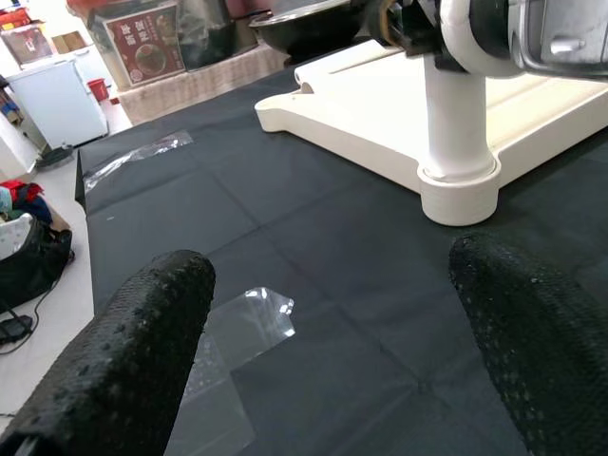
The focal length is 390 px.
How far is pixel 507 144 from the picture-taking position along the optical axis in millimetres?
286

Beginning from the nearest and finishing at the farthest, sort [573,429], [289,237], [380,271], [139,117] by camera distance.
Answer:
[573,429], [380,271], [289,237], [139,117]

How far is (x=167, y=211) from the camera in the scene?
41.3cm

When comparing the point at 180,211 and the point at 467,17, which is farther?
the point at 180,211

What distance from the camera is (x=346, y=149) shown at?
1.311 ft

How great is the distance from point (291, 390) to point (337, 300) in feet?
0.224

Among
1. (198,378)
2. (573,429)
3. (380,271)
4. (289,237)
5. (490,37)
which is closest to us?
(573,429)

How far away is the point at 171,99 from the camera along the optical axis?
1145 mm

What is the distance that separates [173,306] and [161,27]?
121.2 centimetres

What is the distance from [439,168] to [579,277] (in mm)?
109

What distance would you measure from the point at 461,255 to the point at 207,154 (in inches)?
18.64

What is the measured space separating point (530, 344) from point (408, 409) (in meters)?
0.133

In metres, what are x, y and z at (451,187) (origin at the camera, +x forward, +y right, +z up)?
(0.268, 0.100, 0.025)

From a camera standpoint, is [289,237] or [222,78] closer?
[289,237]

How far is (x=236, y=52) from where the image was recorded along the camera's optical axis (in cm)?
120.0

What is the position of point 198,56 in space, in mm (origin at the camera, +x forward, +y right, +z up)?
(1126, -325, 493)

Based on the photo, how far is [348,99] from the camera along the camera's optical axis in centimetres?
47.1

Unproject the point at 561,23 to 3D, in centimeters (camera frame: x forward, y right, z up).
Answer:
(13.6, 9.0, 7.1)

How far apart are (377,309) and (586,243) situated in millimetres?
142

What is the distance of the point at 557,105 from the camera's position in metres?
0.324

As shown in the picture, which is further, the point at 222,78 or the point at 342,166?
the point at 222,78

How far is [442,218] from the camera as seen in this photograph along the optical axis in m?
0.284

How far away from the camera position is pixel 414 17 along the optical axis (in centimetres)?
20.9
